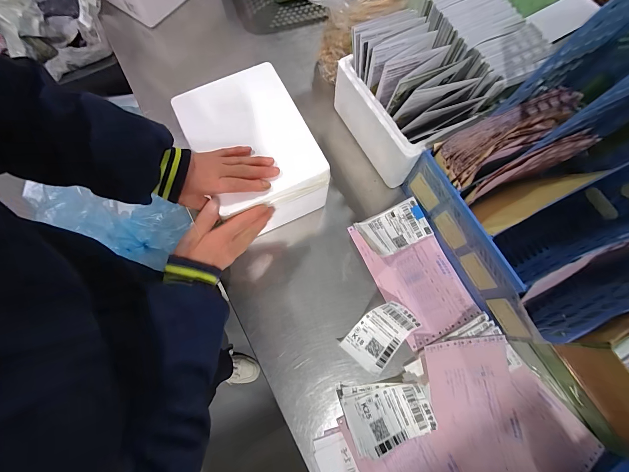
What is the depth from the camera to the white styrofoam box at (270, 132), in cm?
48.7
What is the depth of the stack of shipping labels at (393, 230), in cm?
52.1
